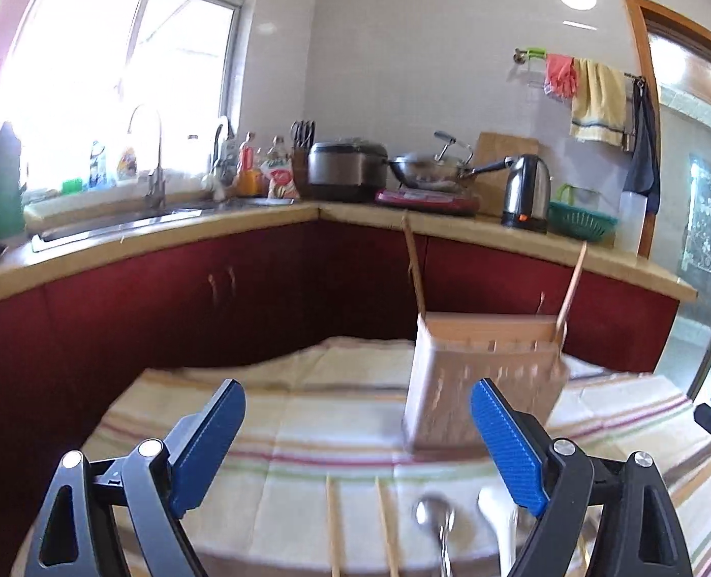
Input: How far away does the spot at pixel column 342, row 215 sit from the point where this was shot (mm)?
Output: 897mm
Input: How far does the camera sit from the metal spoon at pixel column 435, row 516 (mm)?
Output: 220mm
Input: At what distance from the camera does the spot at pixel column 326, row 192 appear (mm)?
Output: 1049mm
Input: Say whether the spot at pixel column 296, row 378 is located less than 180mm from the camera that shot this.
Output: no
